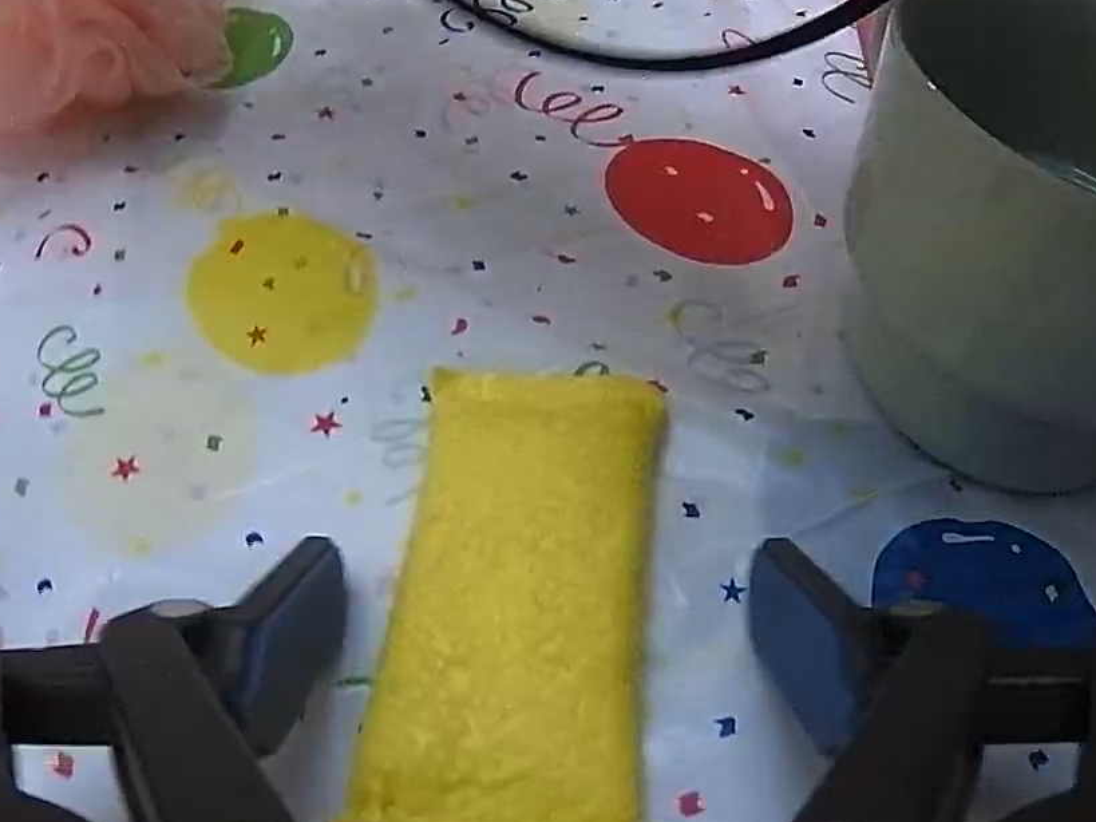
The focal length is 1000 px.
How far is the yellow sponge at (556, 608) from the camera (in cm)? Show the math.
Real span ≈ 4.1 cm
Edges: (392, 598), (647, 614)
Span in pixels = √((647 - 392)² + (614 - 598)²) = 256 px
Depth = focal length × real span / span in pixels = 1000 × 4.1 / 256 = 16.0 cm
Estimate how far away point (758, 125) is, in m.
0.263
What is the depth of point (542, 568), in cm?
15.7
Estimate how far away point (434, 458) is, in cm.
17.3
